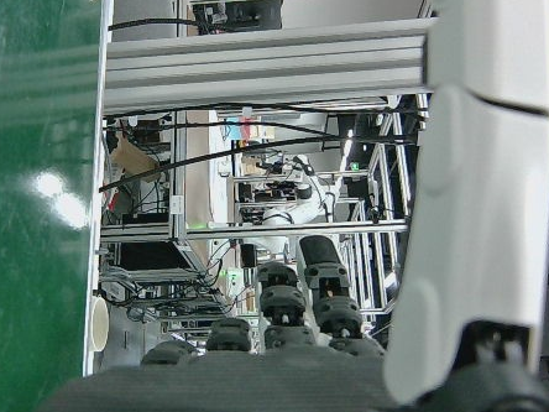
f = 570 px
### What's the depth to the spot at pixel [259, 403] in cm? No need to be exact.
9

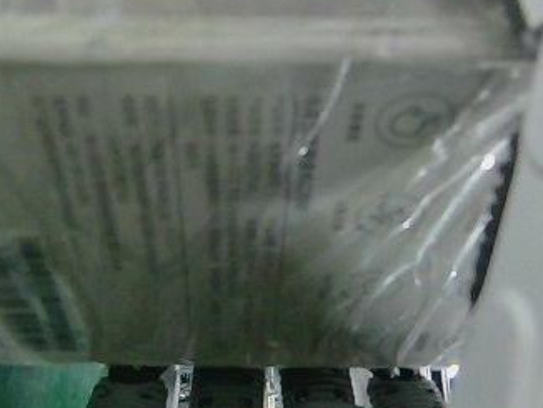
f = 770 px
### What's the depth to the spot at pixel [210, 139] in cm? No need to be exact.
9

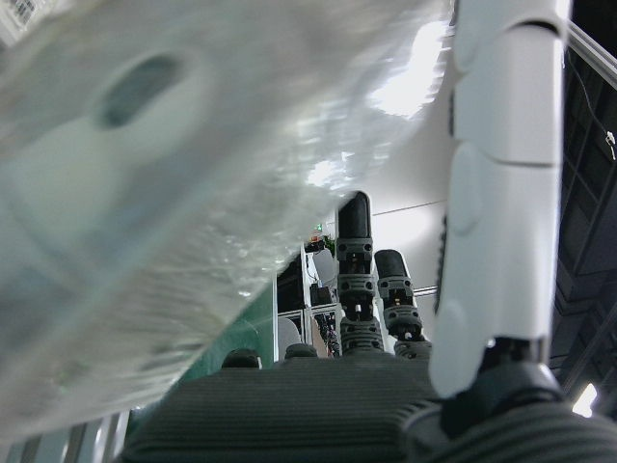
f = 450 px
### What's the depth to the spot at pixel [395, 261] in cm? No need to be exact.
24

